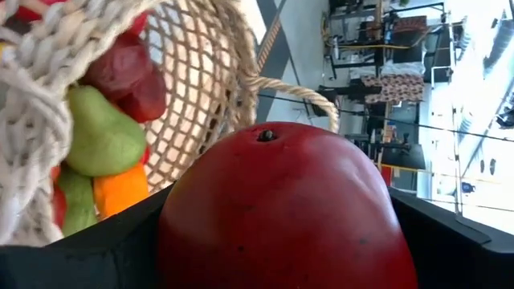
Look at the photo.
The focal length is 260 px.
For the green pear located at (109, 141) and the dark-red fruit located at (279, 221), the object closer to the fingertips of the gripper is the dark-red fruit.
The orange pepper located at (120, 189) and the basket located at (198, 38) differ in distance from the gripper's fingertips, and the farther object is the basket.
